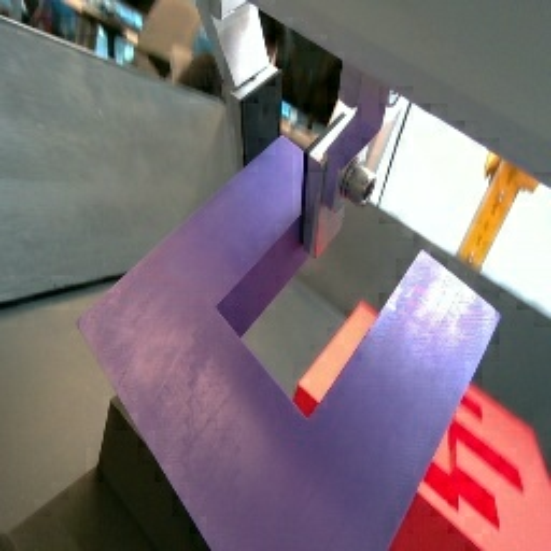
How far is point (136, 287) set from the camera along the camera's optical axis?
16.8 centimetres

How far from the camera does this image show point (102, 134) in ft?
1.277

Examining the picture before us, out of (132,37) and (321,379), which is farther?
(132,37)

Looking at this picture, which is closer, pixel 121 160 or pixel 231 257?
pixel 231 257

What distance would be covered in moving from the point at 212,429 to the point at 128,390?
4.0 cm

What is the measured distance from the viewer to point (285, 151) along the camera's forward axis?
21.3cm

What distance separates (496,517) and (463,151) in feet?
6.771

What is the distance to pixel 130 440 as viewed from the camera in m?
0.190

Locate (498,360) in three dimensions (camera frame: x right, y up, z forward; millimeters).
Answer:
(329, -92, 478)

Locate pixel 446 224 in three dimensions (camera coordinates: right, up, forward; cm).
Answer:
(106.5, 22.6, 200.7)

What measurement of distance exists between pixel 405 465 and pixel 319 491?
0.035m

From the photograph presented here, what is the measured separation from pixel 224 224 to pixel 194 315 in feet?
0.147

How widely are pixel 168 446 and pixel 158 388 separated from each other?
0.020 m

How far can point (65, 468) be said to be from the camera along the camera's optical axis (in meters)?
0.209

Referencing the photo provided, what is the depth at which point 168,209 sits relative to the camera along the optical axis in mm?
455

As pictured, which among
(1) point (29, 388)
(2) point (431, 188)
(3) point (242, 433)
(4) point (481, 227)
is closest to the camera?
(3) point (242, 433)

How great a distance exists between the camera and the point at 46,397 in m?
0.238

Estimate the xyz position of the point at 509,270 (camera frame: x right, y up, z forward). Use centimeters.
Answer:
(137.7, 2.1, 191.2)

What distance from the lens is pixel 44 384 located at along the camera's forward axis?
0.802ft

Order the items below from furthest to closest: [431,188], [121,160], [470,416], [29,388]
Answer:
[431,188] > [121,160] > [470,416] > [29,388]

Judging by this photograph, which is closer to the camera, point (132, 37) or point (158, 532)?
point (158, 532)

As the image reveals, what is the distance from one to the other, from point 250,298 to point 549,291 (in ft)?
7.470

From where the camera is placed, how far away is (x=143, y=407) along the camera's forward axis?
14.1 centimetres
